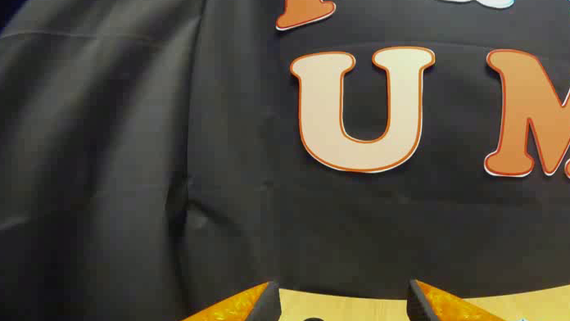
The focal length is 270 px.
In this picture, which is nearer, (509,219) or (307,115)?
(509,219)

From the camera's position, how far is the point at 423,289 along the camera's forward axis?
0.109 m

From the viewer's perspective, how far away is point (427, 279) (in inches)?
20.36

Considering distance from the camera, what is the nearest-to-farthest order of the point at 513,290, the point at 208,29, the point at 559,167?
the point at 559,167 → the point at 513,290 → the point at 208,29

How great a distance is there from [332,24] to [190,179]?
1.865 feet

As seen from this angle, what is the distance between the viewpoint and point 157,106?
0.578 metres

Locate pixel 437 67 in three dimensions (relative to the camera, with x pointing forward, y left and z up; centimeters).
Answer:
(45.6, -30.6, 23.5)

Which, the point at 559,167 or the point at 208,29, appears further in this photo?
the point at 208,29

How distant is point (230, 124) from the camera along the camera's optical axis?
67.1 centimetres

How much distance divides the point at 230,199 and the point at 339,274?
361mm

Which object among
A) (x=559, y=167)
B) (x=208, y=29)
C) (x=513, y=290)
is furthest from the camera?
(x=208, y=29)

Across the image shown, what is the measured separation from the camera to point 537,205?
0.361 meters

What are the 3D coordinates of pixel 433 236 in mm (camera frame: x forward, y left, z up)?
(497, -329, -192)

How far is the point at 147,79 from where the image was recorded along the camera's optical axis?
0.559 m

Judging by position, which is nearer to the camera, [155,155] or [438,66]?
[438,66]

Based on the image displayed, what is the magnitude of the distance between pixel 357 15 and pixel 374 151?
0.391 meters

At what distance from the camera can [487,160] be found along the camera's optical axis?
0.419 meters

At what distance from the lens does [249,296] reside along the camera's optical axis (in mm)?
122

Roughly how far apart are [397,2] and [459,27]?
16.5cm

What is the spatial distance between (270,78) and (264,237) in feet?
1.580

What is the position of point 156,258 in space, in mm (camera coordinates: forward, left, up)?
(531, 317, -243)

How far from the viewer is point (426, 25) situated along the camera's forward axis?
457 mm

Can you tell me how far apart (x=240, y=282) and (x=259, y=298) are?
0.629 metres
